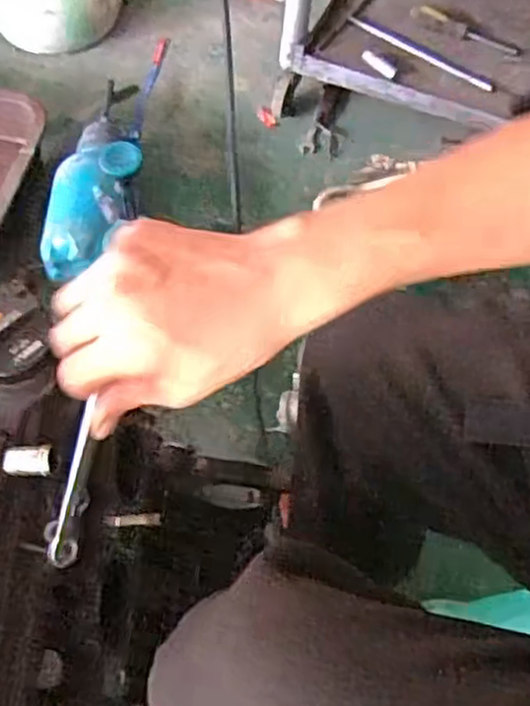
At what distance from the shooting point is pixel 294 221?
335 mm

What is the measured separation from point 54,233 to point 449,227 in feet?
2.624

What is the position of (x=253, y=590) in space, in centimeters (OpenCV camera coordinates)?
(-0.6, 10.3, 31.7)

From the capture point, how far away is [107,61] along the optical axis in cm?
137.2

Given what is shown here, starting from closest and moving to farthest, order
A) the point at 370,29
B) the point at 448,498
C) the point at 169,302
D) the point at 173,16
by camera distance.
the point at 169,302 < the point at 448,498 < the point at 370,29 < the point at 173,16

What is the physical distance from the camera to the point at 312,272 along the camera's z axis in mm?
321

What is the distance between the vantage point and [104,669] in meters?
0.427

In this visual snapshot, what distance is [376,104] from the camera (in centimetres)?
129.0

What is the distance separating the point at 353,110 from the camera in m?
1.306

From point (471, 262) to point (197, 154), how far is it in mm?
1020

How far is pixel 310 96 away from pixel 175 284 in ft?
3.819

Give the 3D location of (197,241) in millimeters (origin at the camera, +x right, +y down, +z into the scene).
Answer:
(-31, -51, 329)

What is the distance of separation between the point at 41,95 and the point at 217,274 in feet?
3.848

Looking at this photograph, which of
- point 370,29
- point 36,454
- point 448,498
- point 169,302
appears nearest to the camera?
point 169,302

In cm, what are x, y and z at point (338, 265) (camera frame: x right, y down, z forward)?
(3.2, -3.9, 32.3)

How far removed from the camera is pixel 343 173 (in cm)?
130.6

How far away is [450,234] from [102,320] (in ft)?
0.524

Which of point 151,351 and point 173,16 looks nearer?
point 151,351

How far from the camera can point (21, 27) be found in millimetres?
1299

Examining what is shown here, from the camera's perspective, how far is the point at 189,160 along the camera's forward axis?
128.9 centimetres

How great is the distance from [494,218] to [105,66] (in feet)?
4.012

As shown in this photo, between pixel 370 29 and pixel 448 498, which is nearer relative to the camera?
pixel 448 498
